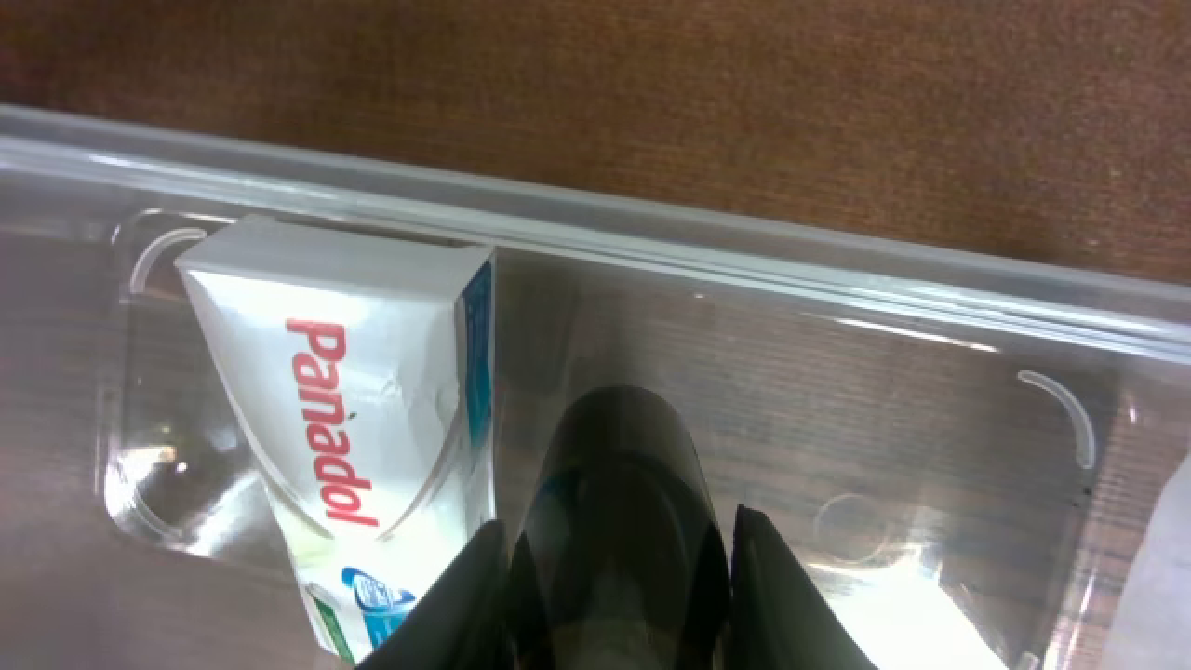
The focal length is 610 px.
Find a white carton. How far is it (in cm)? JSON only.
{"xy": [345, 317], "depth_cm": 9.9}
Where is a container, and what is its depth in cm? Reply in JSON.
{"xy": [927, 397], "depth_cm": 16.3}
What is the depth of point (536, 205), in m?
0.171
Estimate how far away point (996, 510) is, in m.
0.164
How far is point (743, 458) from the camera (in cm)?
17.1
